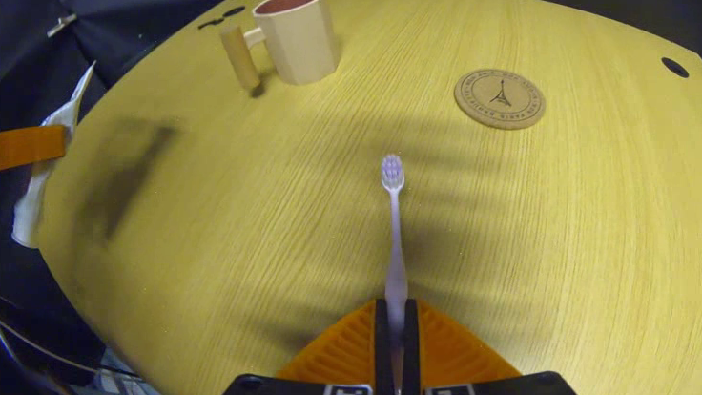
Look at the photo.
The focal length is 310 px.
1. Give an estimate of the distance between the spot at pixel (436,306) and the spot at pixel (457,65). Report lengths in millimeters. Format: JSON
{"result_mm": 284}
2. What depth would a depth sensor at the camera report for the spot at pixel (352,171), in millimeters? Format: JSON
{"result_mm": 252}
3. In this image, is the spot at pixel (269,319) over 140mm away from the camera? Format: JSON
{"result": true}
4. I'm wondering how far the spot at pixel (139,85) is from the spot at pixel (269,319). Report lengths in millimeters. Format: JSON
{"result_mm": 515}
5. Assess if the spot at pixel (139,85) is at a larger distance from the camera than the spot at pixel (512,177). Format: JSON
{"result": true}
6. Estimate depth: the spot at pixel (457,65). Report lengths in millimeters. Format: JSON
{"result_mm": 301}
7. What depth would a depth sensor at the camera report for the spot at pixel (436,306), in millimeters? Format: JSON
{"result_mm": 185}
